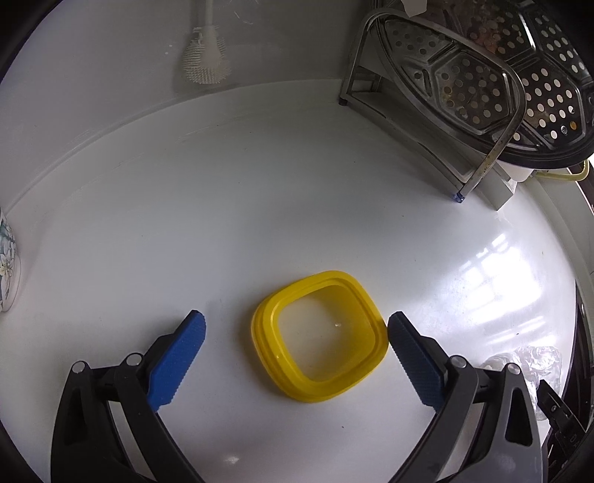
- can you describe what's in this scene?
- a gripper with two blue-padded fingers is over a shiny white surface, with a yellow square-ish plastic piece between them. at the top right there's a metal stand with dark panels full of round holes, and a whitish brush-like thing is at the top. some clear crinkly plastic sits at the right near the gripper.
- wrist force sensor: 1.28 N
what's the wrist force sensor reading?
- 1.28 N
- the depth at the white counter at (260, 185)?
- around 0.174 m
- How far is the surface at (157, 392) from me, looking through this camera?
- around 0.057 m
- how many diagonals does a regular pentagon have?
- five
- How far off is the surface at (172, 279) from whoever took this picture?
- around 0.127 m
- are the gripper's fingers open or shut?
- open
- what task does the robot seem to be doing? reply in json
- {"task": "picking up or placing a yellow square plastic item", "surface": "white counter"}
